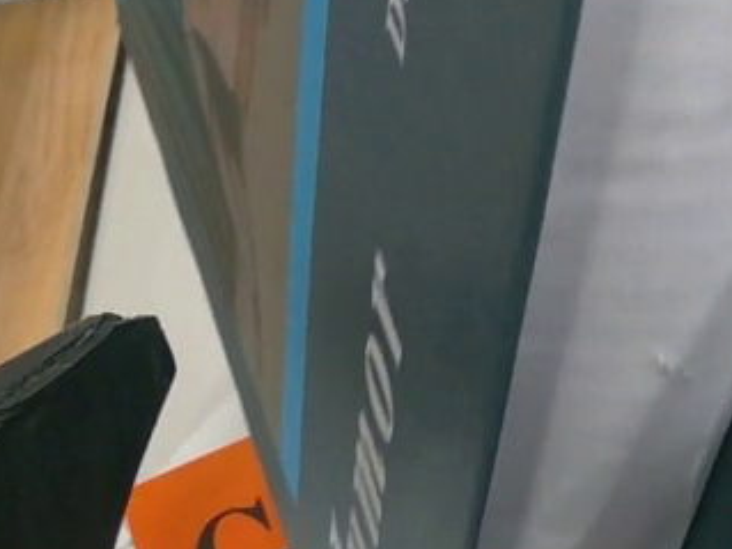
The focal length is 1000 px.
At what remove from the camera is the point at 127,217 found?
1.633ft

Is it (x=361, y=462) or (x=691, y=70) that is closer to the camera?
(x=691, y=70)

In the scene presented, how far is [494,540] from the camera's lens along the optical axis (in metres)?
0.09

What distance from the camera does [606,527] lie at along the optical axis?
9.6 centimetres

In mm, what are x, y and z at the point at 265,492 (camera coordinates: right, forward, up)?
(-30, 307, -66)

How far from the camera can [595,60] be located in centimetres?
6.6

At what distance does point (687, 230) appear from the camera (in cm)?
7.6

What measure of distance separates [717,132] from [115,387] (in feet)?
0.32

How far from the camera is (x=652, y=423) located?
0.289ft

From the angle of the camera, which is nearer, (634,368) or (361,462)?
(634,368)

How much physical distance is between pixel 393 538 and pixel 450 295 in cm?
3.6

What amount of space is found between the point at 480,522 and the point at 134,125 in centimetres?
45.3

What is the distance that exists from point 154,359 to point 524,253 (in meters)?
0.10

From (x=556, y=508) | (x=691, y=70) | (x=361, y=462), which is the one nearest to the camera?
(x=691, y=70)

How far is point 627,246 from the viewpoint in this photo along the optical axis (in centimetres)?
7.6

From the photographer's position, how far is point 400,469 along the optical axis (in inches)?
4.11

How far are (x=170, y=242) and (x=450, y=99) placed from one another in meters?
0.42

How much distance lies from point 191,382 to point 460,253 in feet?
1.26

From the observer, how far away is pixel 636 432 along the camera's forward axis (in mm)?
88

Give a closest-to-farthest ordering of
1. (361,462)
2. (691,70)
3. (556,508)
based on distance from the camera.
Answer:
(691,70) < (556,508) < (361,462)

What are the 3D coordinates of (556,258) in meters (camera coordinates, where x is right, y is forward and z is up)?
(0.015, 0.075, 0.001)

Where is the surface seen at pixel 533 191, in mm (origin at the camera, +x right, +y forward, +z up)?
(12, 72, 6)

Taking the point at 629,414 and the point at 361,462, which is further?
the point at 361,462
